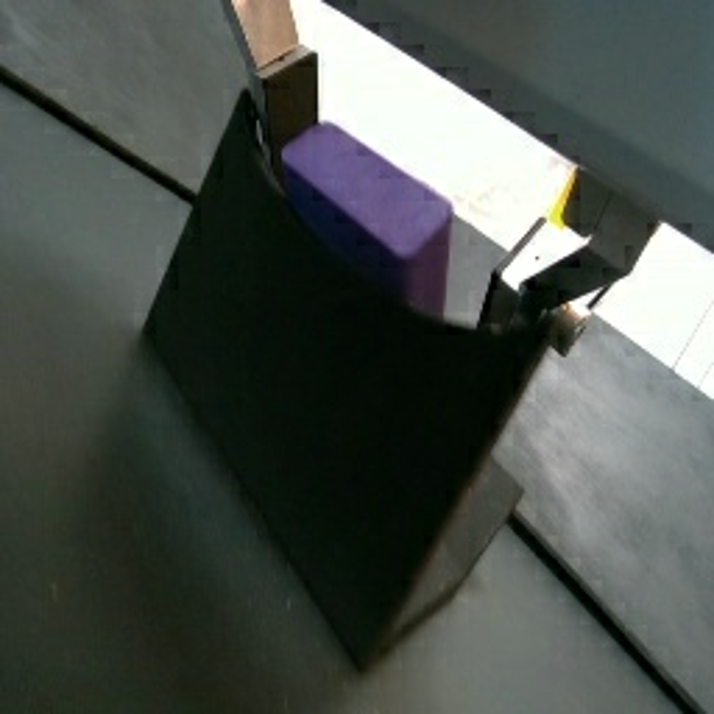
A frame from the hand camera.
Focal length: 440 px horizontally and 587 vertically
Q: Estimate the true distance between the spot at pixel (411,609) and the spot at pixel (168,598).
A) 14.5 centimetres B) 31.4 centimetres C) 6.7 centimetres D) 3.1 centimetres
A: C
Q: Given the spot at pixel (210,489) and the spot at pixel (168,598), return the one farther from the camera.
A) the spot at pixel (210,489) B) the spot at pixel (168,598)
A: A
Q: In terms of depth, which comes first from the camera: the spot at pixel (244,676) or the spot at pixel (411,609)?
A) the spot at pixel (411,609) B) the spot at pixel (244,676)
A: B
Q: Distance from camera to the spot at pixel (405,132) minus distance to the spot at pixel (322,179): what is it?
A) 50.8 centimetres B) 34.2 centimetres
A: A
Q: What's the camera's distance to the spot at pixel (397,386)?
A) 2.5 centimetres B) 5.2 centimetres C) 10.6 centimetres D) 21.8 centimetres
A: C
